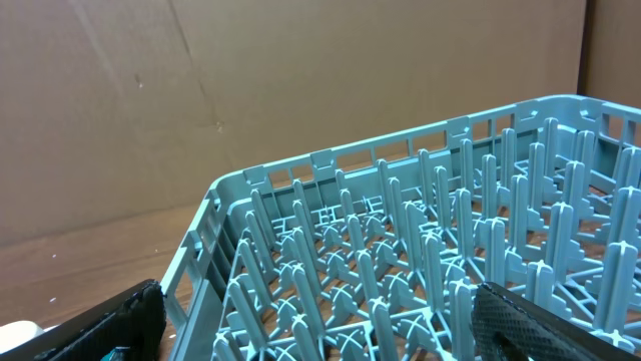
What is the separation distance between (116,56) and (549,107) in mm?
649

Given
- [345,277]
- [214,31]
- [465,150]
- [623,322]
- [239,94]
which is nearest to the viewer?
[623,322]

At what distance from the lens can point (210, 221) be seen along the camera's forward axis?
0.378 metres

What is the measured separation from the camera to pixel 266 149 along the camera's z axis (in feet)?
1.988

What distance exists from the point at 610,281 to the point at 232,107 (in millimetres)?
532

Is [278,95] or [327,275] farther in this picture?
[278,95]

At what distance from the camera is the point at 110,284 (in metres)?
0.455

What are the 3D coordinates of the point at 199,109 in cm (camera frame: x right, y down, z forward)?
(-20.7, -12.2, 57.0)

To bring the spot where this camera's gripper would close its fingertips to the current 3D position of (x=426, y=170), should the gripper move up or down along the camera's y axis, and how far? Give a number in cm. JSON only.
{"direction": "up", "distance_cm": 4.6}

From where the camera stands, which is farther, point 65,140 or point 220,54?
point 65,140

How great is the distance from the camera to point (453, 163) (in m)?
0.444

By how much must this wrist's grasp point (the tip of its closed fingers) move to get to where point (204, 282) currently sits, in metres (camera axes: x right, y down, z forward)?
(-0.109, 0.065, 0.220)

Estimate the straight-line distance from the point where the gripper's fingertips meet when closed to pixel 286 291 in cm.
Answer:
28.8

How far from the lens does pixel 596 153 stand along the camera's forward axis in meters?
0.385

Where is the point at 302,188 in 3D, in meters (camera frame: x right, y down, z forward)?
(-0.020, 0.012, 0.444)

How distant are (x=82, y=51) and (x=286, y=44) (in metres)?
0.332

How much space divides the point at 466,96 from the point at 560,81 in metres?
0.168

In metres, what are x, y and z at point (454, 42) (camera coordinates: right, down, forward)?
(0.228, -0.227, 0.538)

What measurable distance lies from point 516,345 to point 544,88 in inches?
25.42

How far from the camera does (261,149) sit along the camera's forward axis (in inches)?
23.84

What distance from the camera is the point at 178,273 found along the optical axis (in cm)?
27.7

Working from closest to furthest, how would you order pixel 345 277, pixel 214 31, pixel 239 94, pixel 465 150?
pixel 345 277
pixel 465 150
pixel 214 31
pixel 239 94

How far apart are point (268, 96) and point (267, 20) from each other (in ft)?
0.395

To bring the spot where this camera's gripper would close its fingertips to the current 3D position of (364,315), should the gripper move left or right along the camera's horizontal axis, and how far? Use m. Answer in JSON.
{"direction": "right", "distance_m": 0.043}

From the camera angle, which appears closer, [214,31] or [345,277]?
[345,277]

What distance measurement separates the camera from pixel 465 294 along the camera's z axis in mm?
198

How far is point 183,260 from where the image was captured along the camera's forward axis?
0.953 ft
